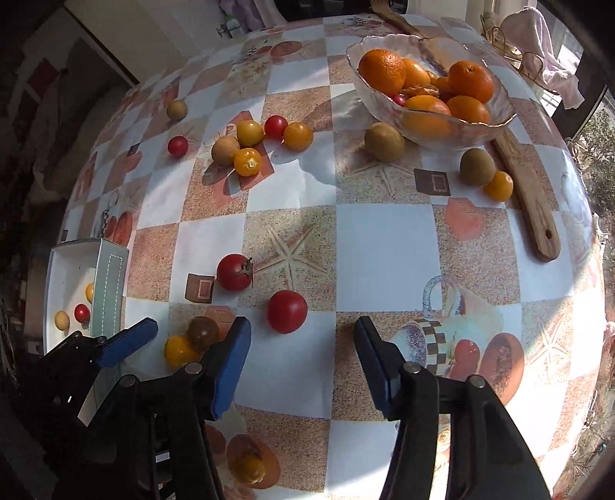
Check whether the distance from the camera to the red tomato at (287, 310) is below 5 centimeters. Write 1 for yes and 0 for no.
0

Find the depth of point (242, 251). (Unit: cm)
15.5 centimeters

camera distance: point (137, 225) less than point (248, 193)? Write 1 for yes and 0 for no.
0

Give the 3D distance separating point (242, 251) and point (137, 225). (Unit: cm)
13.3 centimeters

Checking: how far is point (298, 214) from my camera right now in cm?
15.2 centimeters

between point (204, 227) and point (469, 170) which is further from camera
point (204, 227)

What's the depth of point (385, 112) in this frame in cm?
12.1 centimeters

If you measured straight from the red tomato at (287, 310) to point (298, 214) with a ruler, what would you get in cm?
6.4 centimeters

